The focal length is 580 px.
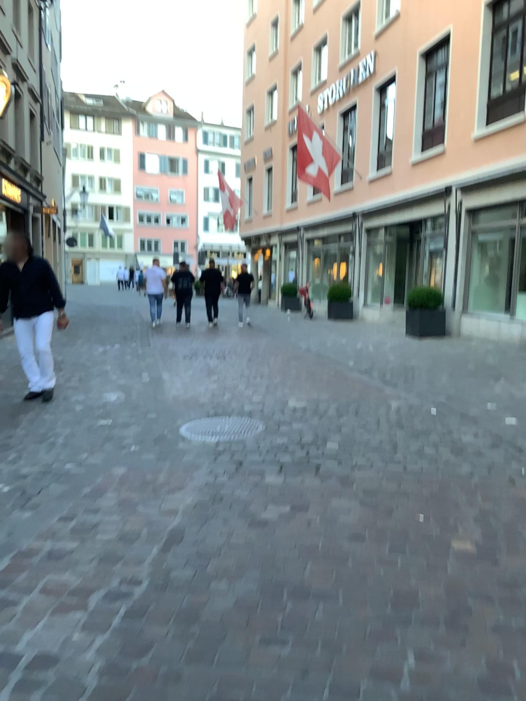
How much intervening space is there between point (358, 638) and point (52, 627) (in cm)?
108

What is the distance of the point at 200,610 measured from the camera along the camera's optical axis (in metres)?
2.18

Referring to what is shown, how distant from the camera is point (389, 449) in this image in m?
4.45

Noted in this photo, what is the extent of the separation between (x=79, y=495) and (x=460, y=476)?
2.40 m

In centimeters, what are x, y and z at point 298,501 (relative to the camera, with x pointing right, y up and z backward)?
(21, -90, -331)

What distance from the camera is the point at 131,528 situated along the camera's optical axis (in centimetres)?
291

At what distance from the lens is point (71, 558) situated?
8.48ft

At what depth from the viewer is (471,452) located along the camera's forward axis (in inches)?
174

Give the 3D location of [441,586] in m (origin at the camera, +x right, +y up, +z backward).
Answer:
(0.74, -1.00, -2.40)

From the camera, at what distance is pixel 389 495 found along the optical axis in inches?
135

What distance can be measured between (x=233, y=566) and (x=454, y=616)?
0.91 m

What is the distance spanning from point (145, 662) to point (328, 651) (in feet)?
1.98

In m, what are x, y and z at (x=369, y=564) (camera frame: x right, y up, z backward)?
(0.47, -0.97, -2.57)

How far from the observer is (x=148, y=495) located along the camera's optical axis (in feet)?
11.0

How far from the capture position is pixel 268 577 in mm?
2426

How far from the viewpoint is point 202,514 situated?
3088 mm
